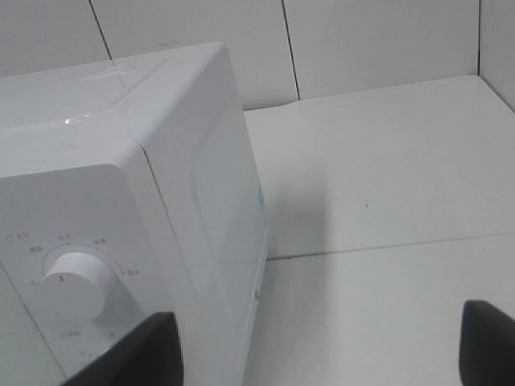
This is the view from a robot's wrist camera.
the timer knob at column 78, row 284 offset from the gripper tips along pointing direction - 139 millimetres
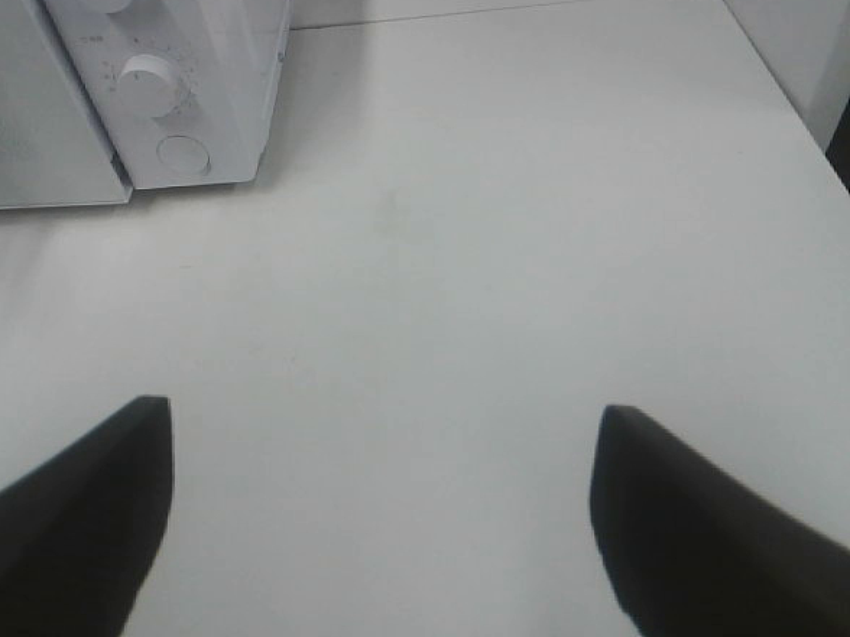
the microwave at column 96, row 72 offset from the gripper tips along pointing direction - 384 millimetres
